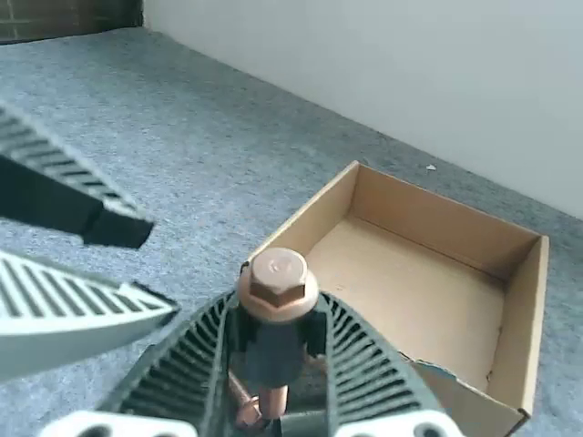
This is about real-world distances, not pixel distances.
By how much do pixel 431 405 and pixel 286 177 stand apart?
1.073ft

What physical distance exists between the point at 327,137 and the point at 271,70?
0.16 meters

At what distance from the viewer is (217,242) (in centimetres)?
30.9

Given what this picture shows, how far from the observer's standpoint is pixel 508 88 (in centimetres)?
39.3

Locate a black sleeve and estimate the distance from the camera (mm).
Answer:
(271,353), 112 mm

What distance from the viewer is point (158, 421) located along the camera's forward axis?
7.0cm

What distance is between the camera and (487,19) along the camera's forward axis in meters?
0.38

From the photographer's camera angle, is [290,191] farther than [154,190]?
Yes

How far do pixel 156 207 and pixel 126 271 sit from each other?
7.3cm

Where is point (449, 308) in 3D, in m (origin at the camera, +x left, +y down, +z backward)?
(-0.102, 0.062, -0.286)

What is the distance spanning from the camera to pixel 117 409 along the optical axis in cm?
7.5

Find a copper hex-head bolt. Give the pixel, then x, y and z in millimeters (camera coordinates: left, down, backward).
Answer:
(278, 279), at (6, 15, -101)

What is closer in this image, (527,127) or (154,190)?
(154,190)

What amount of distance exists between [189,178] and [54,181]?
11.02 inches

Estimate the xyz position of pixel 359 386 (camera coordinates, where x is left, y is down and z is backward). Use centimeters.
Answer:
(-1.2, 3.5, -8.5)

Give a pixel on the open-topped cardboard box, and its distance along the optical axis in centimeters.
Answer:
[510,318], 26.5 centimeters

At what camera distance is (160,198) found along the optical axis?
0.34 metres

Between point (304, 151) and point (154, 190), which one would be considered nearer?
point (154, 190)

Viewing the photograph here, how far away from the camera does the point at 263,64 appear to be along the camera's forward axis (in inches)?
22.38

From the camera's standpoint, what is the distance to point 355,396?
3.23 inches
